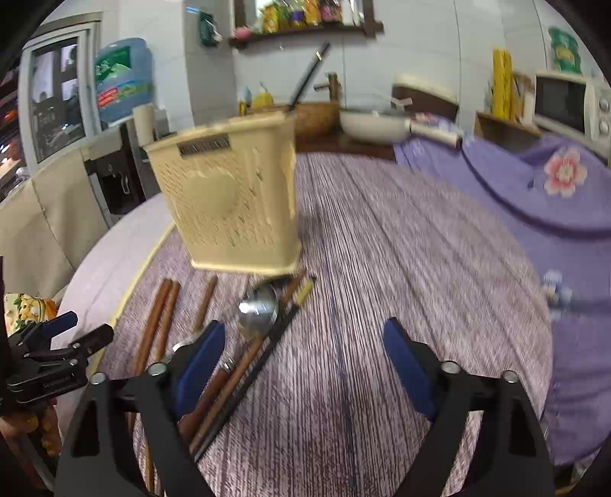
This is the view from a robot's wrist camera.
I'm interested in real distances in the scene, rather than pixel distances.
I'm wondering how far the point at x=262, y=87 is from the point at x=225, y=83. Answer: approx. 19.5 cm
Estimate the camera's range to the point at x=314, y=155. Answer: approx. 60.9 cm
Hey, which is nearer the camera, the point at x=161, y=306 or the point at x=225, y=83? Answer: the point at x=161, y=306
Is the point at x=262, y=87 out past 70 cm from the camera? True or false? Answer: true
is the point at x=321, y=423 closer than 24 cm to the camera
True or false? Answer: true
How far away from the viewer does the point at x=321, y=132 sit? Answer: approx. 79.3 cm
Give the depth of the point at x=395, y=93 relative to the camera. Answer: approx. 74.5 cm
